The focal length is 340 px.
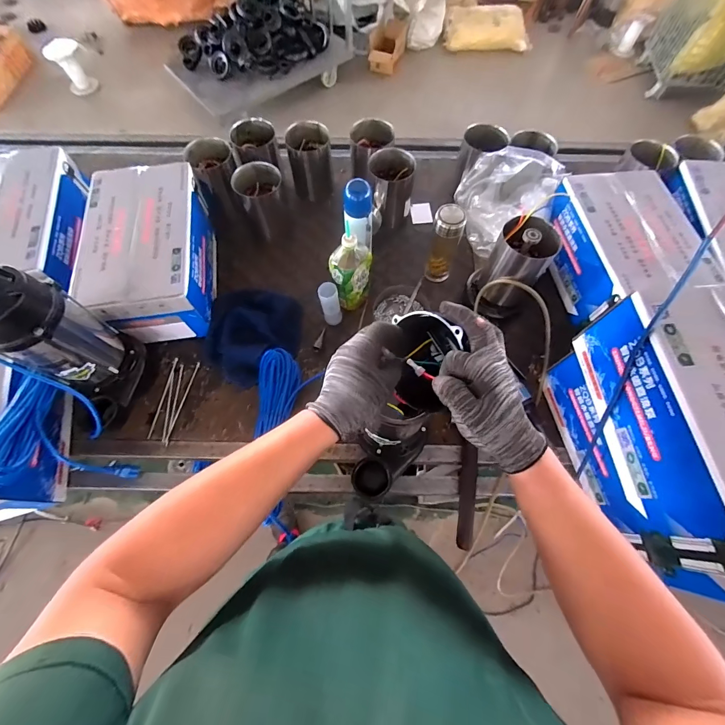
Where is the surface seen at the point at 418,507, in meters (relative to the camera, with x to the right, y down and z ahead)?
(0.229, 0.599, 1.418)

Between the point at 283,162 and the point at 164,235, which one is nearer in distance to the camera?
the point at 164,235

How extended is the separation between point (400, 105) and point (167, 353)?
91.88 inches

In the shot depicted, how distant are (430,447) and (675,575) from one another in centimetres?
40.6

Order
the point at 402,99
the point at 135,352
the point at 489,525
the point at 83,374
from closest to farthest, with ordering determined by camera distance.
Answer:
the point at 83,374, the point at 135,352, the point at 489,525, the point at 402,99

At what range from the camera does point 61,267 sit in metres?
0.779

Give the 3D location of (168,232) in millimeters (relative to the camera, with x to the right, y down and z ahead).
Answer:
(-427, -285, 758)

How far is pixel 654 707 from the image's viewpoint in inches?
11.30

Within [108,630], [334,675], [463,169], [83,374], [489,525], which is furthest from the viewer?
[489,525]

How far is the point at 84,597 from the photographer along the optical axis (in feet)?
0.890

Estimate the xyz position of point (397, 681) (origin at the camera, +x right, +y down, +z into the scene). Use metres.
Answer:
(0.023, 0.212, 0.229)

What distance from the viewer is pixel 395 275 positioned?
1.000 meters

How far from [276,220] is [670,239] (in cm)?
92.1

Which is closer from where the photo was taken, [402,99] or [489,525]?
[489,525]

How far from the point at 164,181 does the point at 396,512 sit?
1.339 m

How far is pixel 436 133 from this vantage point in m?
2.084

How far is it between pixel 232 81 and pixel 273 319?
7.397ft

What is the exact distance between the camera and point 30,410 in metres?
0.608

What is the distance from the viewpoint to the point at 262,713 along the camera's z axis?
203mm

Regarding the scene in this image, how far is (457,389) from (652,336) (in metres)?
0.337

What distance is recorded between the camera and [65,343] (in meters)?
0.576

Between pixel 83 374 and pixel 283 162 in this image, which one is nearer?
pixel 83 374

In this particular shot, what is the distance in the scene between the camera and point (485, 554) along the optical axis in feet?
4.484
